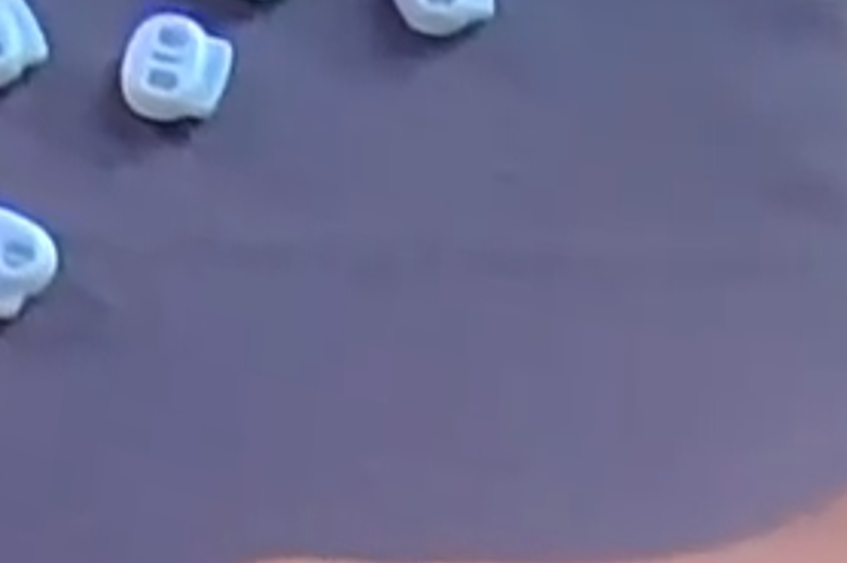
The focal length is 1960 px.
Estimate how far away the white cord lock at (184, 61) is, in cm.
36.4
